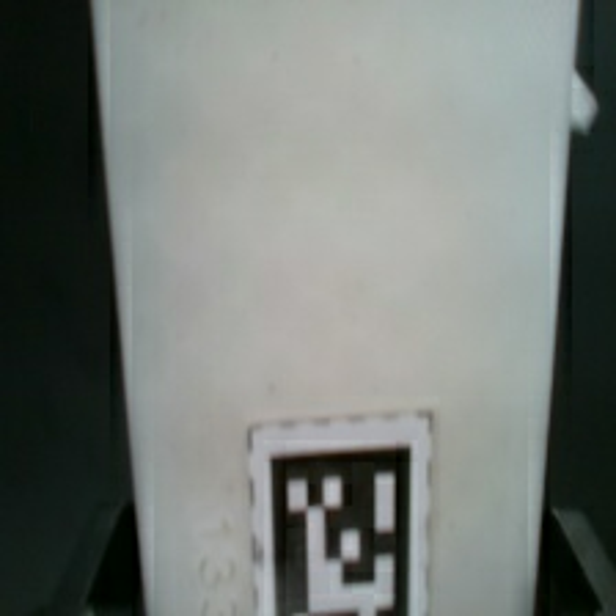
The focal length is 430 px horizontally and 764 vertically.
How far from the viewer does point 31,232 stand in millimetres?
224

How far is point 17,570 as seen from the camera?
254 mm

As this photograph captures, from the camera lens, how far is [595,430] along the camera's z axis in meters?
0.248

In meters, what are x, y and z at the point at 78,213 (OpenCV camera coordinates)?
(-0.120, -0.026, 0.223)

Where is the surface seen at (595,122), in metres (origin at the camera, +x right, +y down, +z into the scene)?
(0.144, -0.052, 0.221)

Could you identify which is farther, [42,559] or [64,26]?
[42,559]

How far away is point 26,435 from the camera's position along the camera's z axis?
242 millimetres

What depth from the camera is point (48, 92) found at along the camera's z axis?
0.214 metres

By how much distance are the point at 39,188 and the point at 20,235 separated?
0.018m

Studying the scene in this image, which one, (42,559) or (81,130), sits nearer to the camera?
(81,130)

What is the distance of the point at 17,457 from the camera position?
0.799 ft

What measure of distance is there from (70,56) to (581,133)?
256mm

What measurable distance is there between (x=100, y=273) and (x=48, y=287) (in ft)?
0.091

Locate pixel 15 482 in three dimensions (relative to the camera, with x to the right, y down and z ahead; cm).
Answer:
(-16.8, 5.7, 24.6)

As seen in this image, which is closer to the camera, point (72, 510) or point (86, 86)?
point (86, 86)

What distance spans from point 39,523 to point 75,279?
0.088 meters

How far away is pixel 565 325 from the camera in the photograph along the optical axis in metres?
0.238

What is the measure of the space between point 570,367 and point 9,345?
30.6 centimetres

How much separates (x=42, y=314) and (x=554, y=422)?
283 millimetres

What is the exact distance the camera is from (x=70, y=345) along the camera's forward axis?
0.768 ft

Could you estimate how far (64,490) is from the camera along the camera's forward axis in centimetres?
24.7
